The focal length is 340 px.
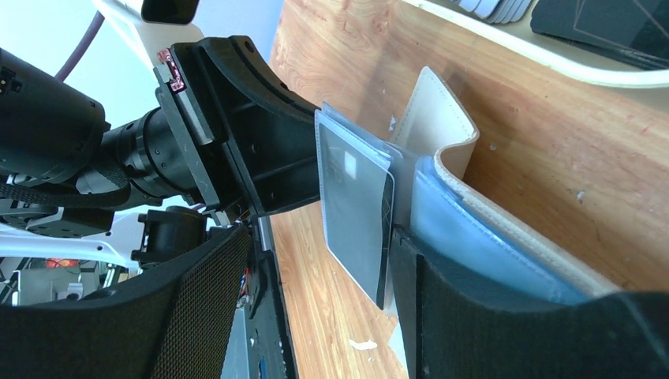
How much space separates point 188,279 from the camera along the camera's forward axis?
0.09 meters

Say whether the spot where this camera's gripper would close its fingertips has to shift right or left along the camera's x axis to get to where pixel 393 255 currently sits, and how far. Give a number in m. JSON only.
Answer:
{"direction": "right", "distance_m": 0.031}

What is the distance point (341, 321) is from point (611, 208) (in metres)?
0.18

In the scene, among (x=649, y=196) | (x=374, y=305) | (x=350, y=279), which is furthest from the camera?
(x=350, y=279)

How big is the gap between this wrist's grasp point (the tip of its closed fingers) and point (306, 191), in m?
0.04

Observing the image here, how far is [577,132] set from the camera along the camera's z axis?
0.354 feet

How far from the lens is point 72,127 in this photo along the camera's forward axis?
0.610 ft

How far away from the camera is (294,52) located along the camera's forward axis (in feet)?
1.52

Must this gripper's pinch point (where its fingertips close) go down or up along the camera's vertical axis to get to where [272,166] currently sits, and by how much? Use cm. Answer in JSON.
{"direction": "up", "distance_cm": 3.1}

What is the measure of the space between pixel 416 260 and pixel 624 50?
0.08 m

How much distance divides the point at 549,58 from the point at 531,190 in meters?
0.06

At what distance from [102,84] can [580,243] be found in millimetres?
734

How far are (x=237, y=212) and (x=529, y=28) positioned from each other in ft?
0.52

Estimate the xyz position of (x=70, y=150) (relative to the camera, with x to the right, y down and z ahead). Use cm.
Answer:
(-14.6, -2.1, 18.9)

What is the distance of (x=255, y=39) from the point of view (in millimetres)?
628

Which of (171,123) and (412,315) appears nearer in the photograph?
(412,315)

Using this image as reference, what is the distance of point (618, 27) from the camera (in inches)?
3.61

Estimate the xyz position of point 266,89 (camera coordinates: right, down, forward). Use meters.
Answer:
(-0.034, -0.052, 0.179)

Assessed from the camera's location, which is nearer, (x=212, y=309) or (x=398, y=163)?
(x=212, y=309)

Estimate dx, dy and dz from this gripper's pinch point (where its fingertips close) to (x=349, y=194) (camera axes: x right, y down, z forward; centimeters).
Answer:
(1.4, -1.6, 0.6)

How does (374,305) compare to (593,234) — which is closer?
(593,234)

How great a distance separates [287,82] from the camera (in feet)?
1.56

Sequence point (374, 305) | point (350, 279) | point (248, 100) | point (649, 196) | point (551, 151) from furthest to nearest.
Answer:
point (350, 279) > point (374, 305) > point (248, 100) > point (551, 151) > point (649, 196)

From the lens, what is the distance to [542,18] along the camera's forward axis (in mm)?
113

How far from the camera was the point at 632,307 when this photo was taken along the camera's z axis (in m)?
0.03

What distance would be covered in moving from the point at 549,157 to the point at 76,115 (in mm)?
230

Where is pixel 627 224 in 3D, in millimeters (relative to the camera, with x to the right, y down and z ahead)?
(82, 10, 93)
